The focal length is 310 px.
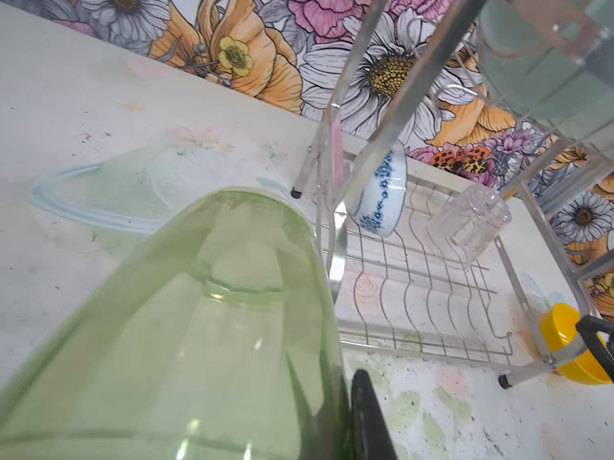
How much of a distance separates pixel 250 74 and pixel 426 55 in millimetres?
471

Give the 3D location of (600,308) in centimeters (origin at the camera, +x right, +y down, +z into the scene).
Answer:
(67.0, 16.9, 65.3)

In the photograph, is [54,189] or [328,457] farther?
[54,189]

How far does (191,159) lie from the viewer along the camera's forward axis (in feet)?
1.44

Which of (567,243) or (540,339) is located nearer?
(540,339)

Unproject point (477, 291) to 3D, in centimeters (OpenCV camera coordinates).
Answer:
(28.3, 9.5, 49.5)

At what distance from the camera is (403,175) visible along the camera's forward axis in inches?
13.23

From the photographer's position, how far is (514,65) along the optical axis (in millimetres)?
181

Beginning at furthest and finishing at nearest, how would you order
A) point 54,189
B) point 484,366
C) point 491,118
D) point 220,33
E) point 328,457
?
1. point 491,118
2. point 220,33
3. point 484,366
4. point 54,189
5. point 328,457

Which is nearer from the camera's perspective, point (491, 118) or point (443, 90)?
point (443, 90)

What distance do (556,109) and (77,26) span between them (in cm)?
66.3

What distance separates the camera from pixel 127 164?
401 mm

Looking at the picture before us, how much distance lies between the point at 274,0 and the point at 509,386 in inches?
24.85

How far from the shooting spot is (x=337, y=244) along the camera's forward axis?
0.24 meters

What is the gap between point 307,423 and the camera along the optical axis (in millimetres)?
74

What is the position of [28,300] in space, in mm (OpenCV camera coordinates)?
(-225, 54, 292)

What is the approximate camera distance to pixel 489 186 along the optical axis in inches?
30.34

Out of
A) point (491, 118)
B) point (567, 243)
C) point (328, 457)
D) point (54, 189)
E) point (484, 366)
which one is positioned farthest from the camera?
point (567, 243)

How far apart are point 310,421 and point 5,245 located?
1.155 feet

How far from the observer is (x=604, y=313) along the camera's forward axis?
0.65m

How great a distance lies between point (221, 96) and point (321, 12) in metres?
0.21

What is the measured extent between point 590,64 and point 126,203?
40.3 centimetres

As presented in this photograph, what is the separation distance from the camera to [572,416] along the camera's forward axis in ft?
1.39
